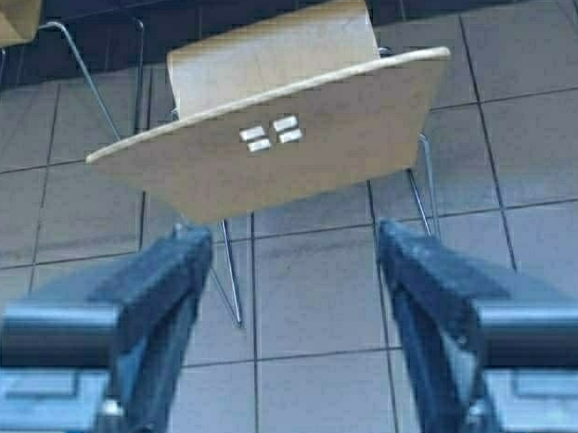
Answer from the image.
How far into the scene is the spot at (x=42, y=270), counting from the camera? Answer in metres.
It's about 1.447 metres away.
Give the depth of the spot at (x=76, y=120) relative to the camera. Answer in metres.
Looks like 1.589 metres.
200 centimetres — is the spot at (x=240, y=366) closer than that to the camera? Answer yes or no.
yes
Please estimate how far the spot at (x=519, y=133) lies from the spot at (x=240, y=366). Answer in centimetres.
Around 80.0 centimetres, point to point.
